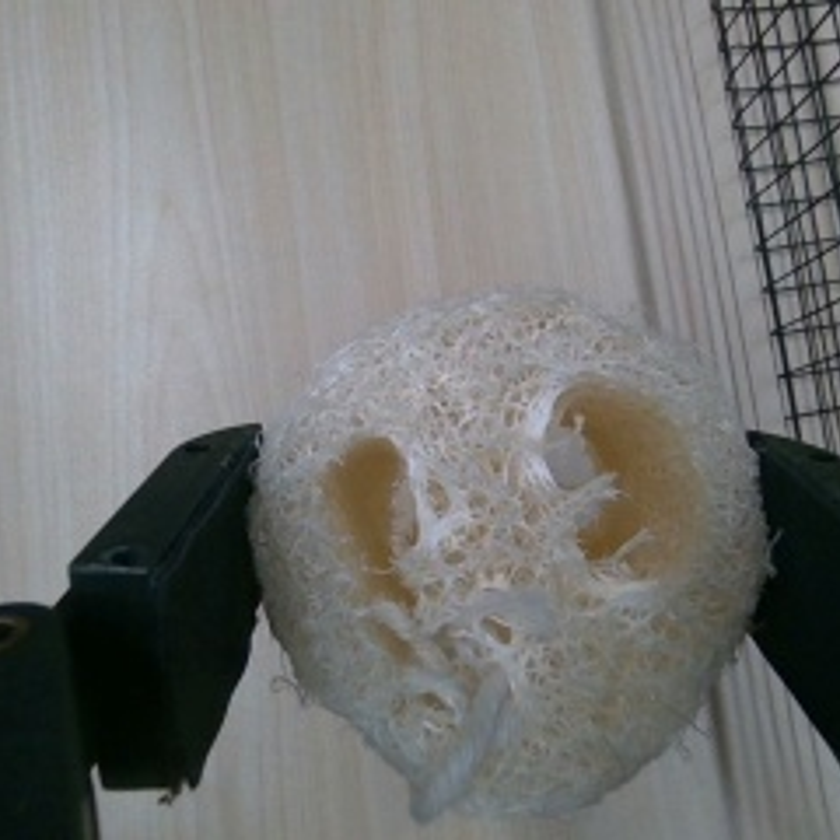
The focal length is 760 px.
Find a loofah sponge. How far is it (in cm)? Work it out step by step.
Location: (509, 516)
Endpoints: (400, 318), (629, 775)
Span in pixels = √((629 − 400)² + (775 − 318)²) = 511 px
True span ≈ 5.5 cm
Distance from the camera = focal length × true span / span in pixels = 760 × 5.5 / 511 = 8.2 cm
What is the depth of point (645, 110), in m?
0.236
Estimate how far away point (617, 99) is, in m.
0.236
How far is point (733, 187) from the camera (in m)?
0.234
